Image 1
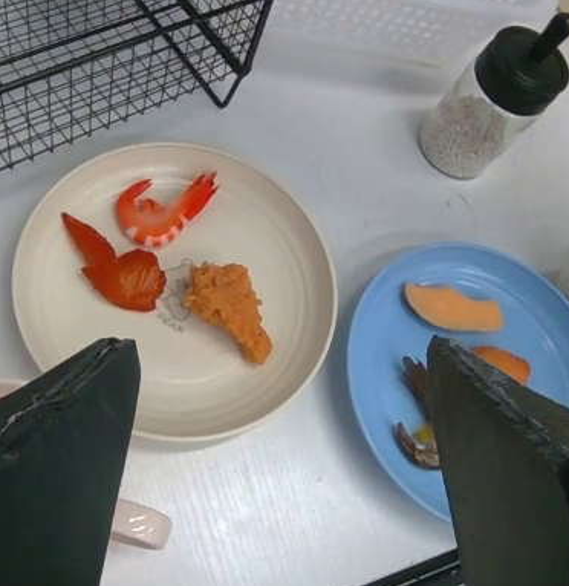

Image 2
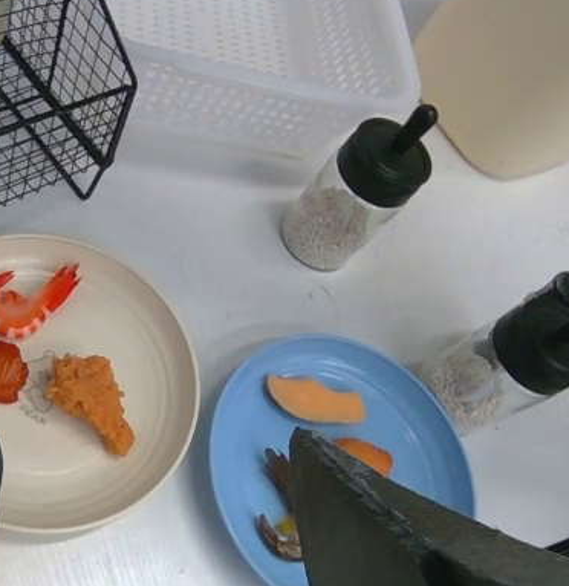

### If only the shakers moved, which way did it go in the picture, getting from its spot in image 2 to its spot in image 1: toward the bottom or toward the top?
Toward the top.

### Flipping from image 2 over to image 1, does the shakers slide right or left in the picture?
Right.

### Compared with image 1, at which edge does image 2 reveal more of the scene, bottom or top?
Top.

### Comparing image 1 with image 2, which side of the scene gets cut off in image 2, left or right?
Left.

